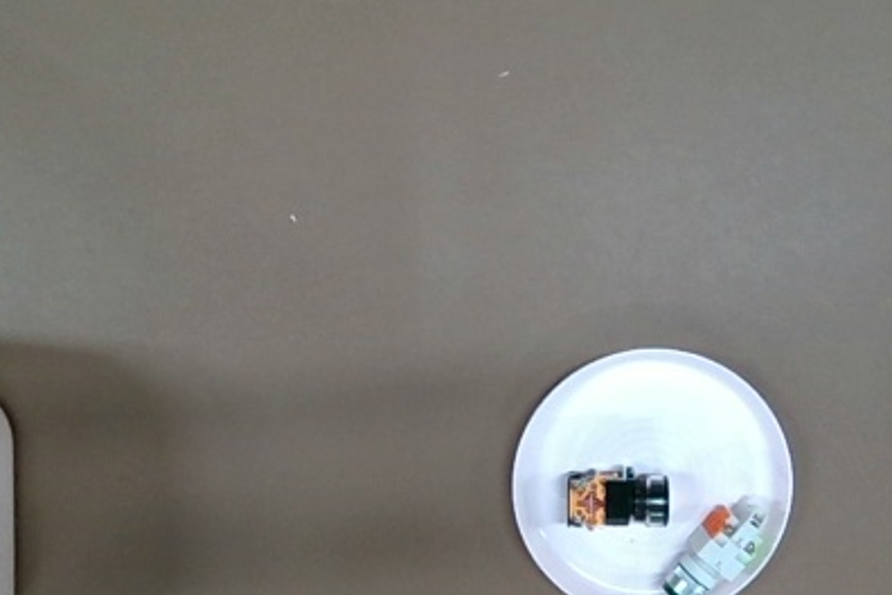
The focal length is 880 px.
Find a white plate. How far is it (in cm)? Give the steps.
Position in the image: (654, 411)
Edge pixels: (514, 485), (791, 485)
Apparent size = 791 - 514 = 277 px
Real size ~ 18.5 cm
Distance = focal length * real size / apparent size = 880 * 18.5 / 277 = 58.8 cm
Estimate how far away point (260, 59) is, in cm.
56.8
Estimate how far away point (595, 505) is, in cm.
56.7
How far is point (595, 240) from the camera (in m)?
0.575
